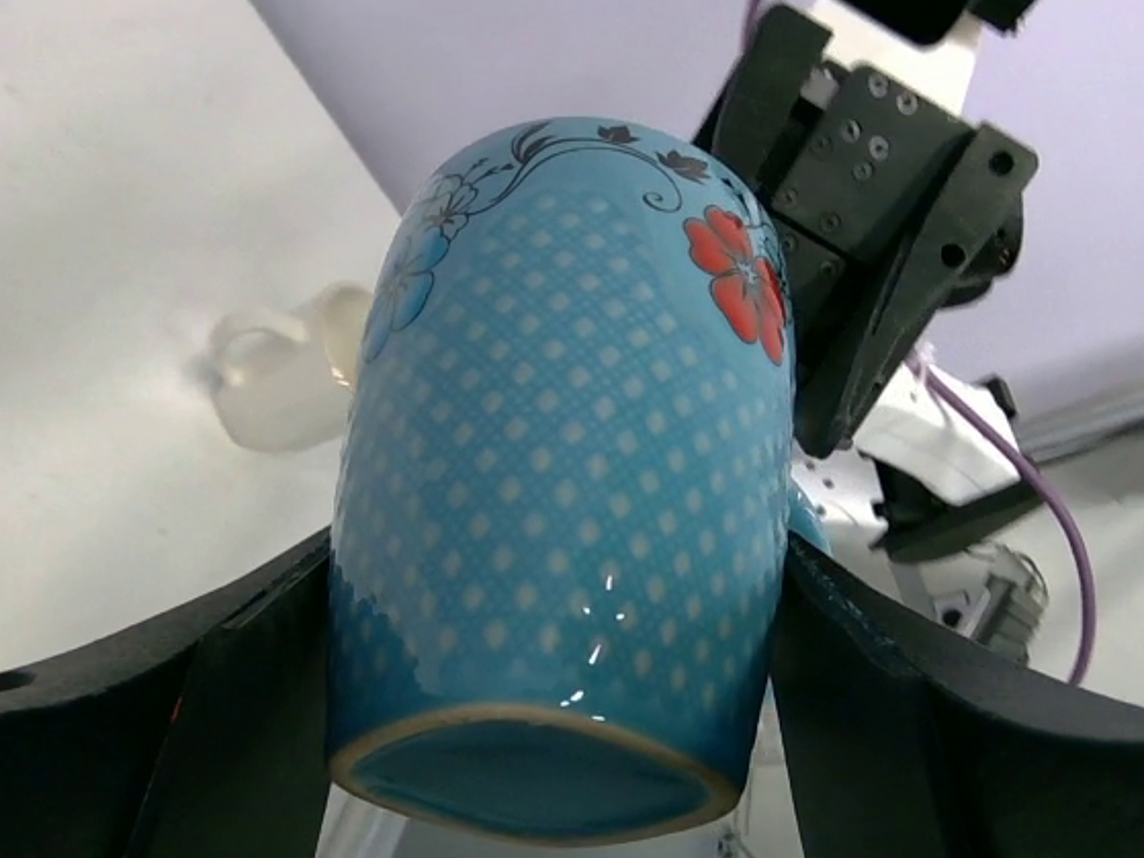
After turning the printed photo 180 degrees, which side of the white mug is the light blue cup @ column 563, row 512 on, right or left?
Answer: Left
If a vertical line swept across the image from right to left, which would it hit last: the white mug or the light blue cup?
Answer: The white mug
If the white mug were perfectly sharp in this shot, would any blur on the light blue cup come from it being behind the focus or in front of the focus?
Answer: In front of the focus
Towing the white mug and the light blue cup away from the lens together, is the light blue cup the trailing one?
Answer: Yes
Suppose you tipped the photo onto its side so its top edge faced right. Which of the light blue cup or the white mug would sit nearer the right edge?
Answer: The white mug
